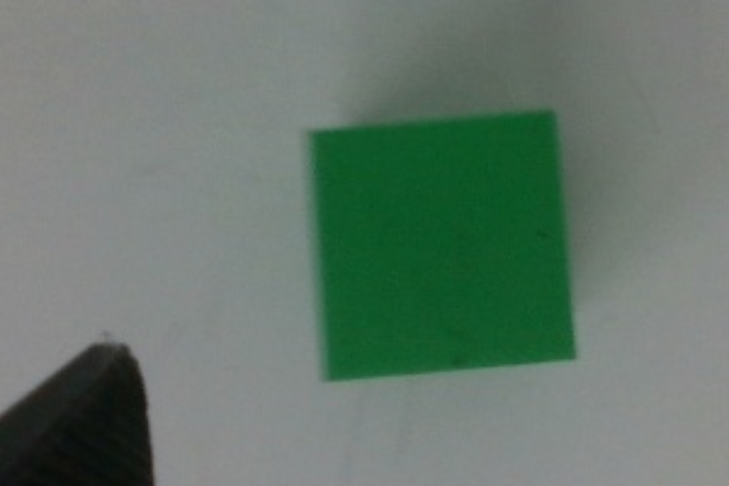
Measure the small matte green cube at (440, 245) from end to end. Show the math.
True span ≈ 5.0 cm
Opposite edges: (318, 256), (565, 234)
Span in the image = √((565 − 318)² + (256 − 234)²) = 248 px
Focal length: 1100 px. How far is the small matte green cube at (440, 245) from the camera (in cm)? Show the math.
Depth = focal length × true span ÷ span in the image = 1100 × 5.0 ÷ 248 = 22.2 cm
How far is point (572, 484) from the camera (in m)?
0.268
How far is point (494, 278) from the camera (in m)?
0.220
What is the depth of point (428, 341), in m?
0.219
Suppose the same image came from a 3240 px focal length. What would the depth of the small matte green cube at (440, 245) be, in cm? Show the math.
Depth = focal length × true span ÷ span in the image = 3240 × 5.0 ÷ 248 = 65.3 cm
